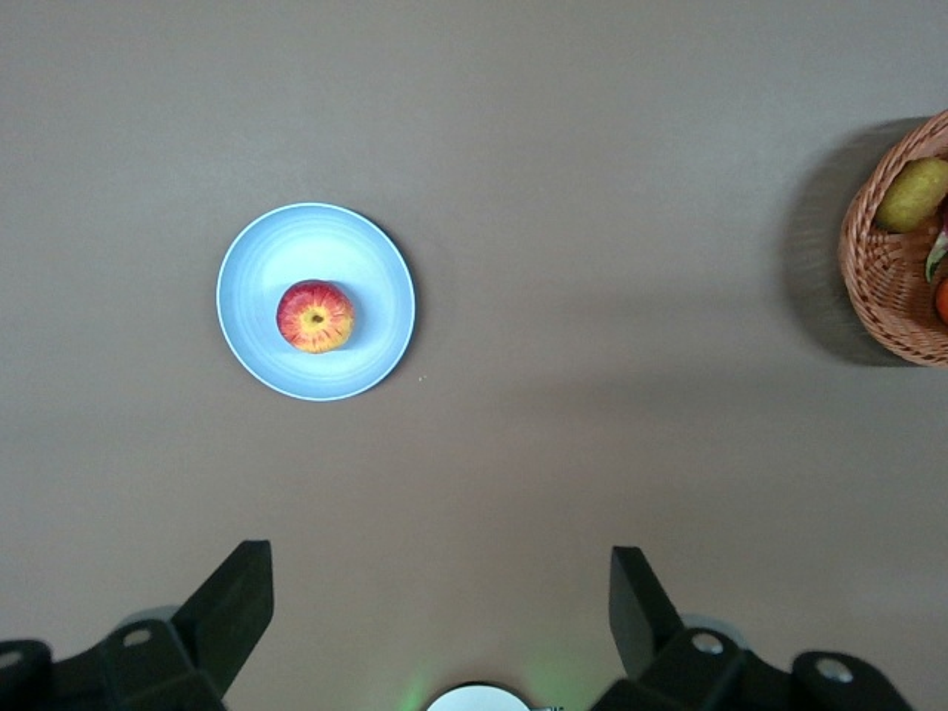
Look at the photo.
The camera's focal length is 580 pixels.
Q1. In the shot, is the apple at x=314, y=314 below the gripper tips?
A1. No.

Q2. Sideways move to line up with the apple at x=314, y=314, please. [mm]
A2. Centering the tool tip on the apple at x=314, y=314 calls for a sideways translation of 144 millimeters left.

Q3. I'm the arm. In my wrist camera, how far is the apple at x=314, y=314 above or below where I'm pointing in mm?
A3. In the eye-in-hand camera, the up/down gap between the gripper's aim and the apple at x=314, y=314 is 73 millimeters up.

